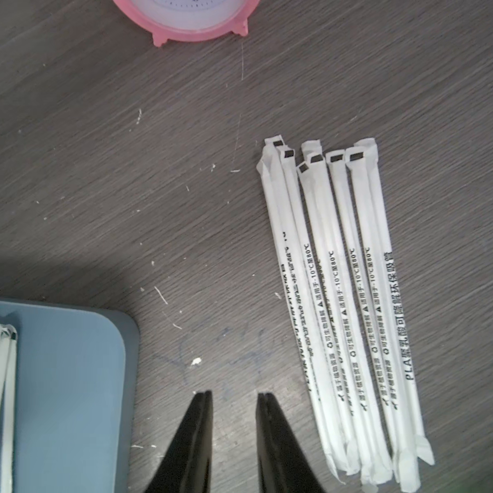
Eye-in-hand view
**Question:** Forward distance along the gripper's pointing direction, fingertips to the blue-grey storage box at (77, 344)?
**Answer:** approximately 10.2 centimeters

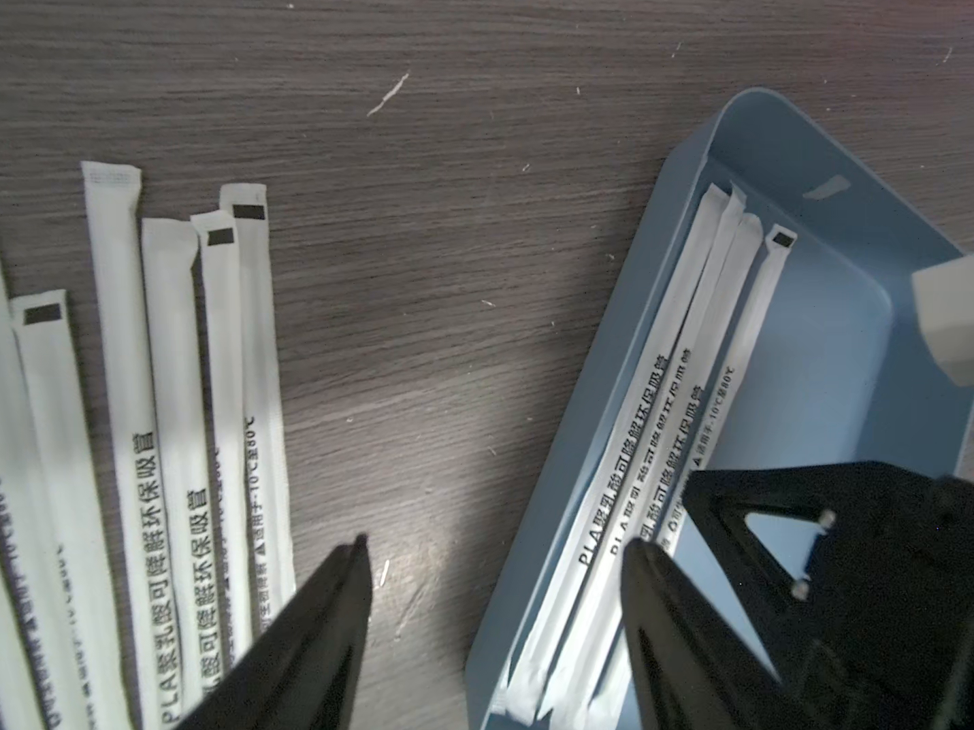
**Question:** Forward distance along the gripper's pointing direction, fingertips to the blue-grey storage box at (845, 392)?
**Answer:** approximately 13.7 centimeters

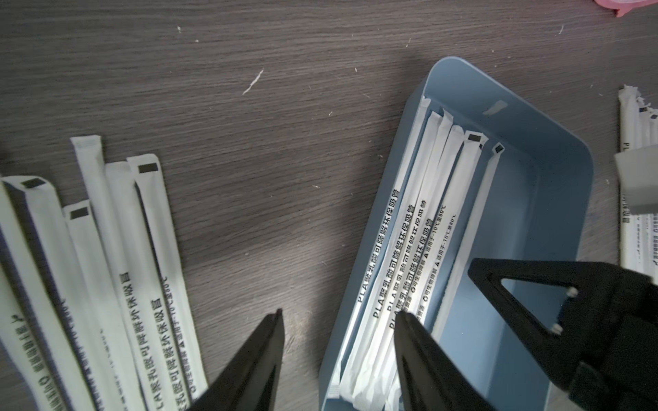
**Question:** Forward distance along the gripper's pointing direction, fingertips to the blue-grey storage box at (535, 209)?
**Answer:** approximately 14.0 centimeters

